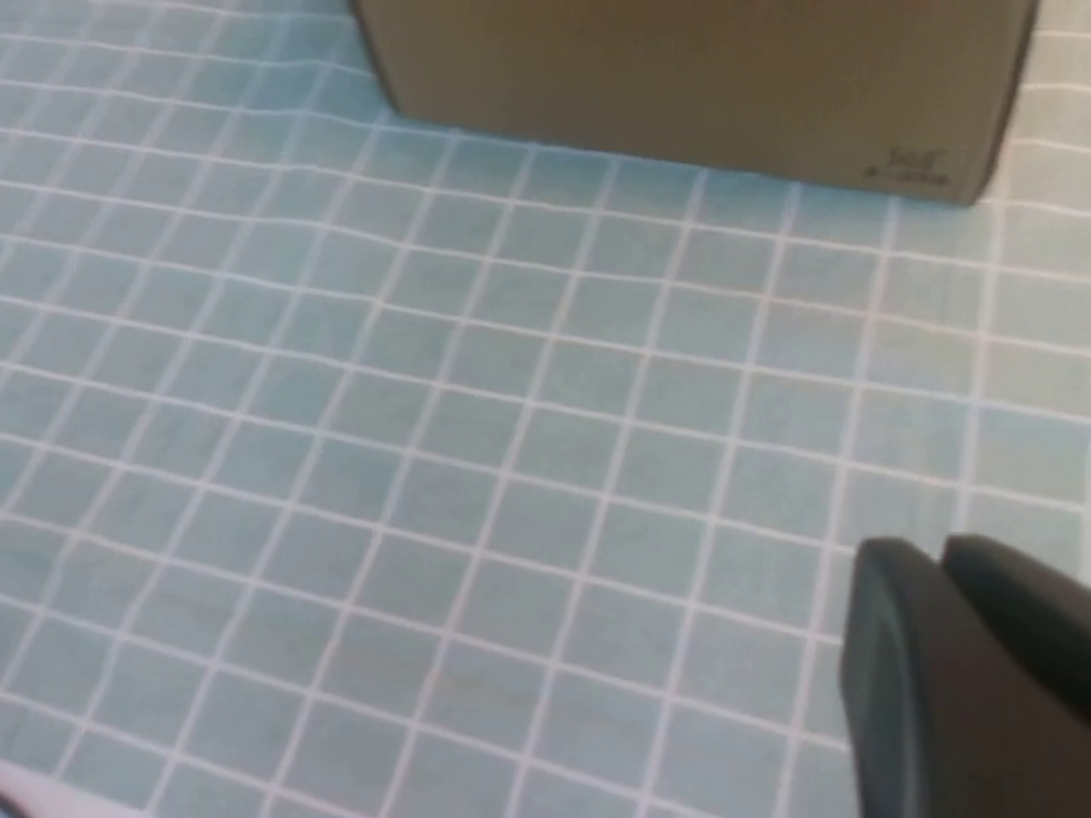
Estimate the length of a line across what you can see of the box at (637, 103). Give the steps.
Physical size ≈ 32.3 cm
Edges: (391, 103), (1013, 103)
Size in the image = 1013 - 391 = 622 px
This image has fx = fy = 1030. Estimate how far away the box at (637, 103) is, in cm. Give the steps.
Distance from the camera = focal length × physical size / size in the image = 1030 × 32.3 / 622 = 53.5 cm
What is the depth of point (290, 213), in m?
0.581
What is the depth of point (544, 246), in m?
0.541
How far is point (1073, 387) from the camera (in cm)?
45.1
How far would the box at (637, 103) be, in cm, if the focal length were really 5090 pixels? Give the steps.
Distance from the camera = focal length × physical size / size in the image = 5090 × 32.3 / 622 = 264.3 cm
